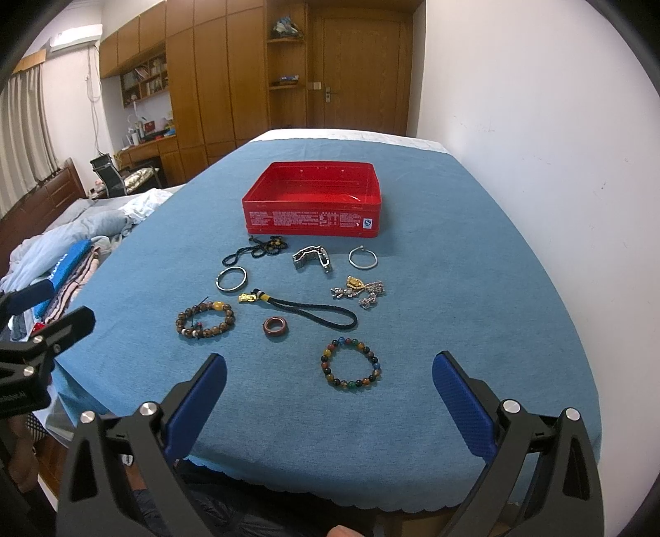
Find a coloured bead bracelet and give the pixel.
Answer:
(351, 364)

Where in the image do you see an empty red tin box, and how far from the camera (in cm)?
(314, 207), 40.7 cm

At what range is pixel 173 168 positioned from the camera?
2285mm

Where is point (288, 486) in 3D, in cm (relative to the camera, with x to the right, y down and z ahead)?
(-3.8, 18.4, 17.0)

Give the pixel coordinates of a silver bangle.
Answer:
(231, 279)

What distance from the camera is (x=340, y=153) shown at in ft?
2.762

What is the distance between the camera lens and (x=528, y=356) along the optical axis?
0.848 feet

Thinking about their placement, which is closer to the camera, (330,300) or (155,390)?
(155,390)

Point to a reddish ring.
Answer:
(275, 327)

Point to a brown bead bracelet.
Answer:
(205,320)

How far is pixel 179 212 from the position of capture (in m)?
0.532

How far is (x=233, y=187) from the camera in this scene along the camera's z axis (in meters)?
0.620

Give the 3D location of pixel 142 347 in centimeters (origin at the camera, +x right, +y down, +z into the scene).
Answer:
(-25.6, 8.9, 26.6)

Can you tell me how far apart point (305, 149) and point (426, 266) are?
28.93 inches

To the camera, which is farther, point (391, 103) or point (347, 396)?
point (391, 103)

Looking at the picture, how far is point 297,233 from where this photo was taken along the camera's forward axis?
1.453ft

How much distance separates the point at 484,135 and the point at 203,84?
7.946ft

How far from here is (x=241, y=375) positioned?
25.2 cm

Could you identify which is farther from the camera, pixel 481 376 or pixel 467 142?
pixel 467 142

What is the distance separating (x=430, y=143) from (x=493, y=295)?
3.635 ft

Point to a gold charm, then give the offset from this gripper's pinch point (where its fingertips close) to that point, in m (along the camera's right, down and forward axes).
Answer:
[248, 297], offset (-0.112, -0.015, 0.203)

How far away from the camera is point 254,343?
282 mm

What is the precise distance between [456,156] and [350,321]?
118.7 cm
